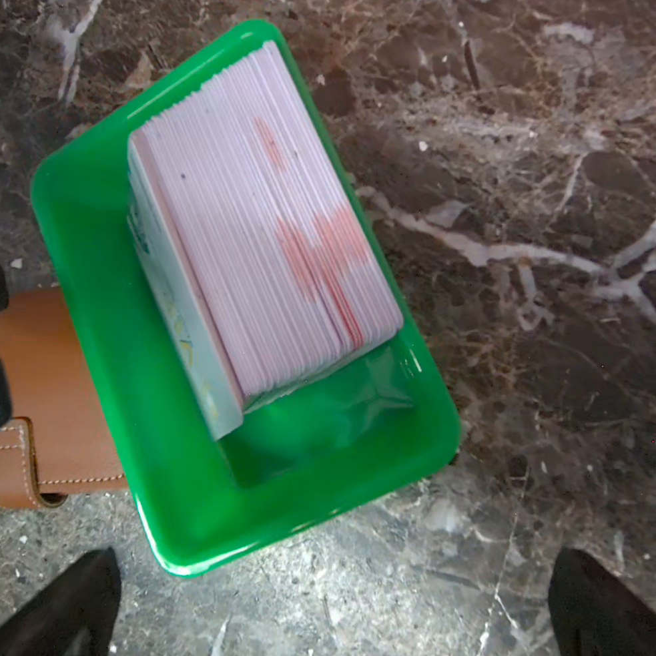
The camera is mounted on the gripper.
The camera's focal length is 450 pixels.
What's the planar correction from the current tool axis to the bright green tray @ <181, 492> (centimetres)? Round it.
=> 5cm to the left / 2cm down.
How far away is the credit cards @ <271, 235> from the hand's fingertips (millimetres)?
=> 79mm.
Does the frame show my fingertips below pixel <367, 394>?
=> Yes.
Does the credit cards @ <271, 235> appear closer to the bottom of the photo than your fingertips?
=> No.
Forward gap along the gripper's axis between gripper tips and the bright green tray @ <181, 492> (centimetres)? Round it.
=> 4cm.
